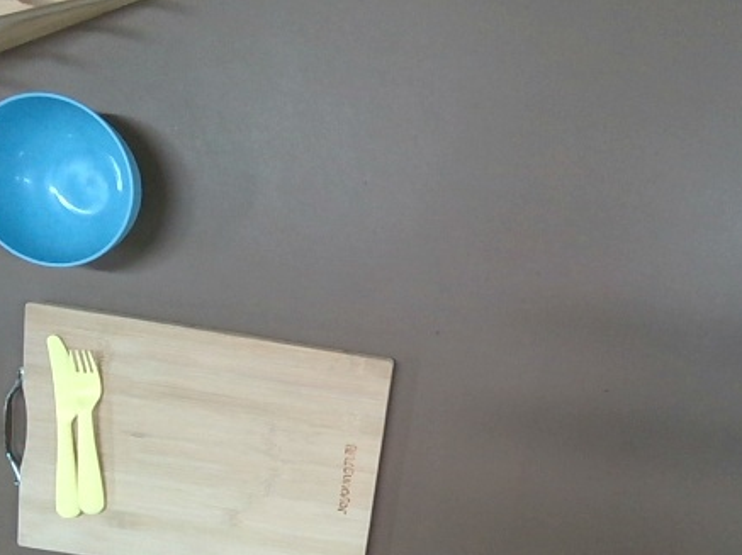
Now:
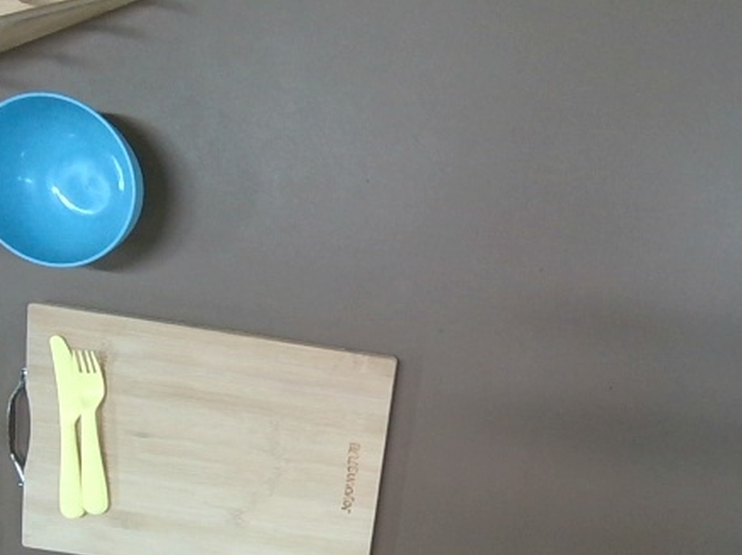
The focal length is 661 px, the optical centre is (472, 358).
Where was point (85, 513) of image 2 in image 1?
[81, 513]
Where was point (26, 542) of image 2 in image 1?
[22, 541]
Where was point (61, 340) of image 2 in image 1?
[59, 339]
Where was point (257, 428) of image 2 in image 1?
[253, 429]
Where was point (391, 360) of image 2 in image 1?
[388, 362]
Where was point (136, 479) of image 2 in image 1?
[133, 479]
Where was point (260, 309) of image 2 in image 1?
[257, 310]
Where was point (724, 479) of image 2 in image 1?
[719, 482]
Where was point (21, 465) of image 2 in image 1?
[17, 464]
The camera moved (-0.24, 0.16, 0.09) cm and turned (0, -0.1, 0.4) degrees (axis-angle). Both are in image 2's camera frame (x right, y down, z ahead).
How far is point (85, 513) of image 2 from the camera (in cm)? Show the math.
Same point in image 1: (81, 513)
Lens distortion: small
Without the rotation = (81, 513) rotated by (0, 0.1, -0.4) degrees = (84, 516)
Disparity in y = 516 - 513 = 3 px, too small to triangulate
Depth by eye ≈ 61.8 cm
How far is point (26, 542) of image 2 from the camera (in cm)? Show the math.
Same point in image 1: (22, 541)
Lens distortion: small
Without the rotation = (22, 541) rotated by (0, 0.1, -0.4) degrees = (25, 544)
Disparity in y = 544 - 542 = 2 px, too small to triangulate
Depth by eye ≈ 62.6 cm
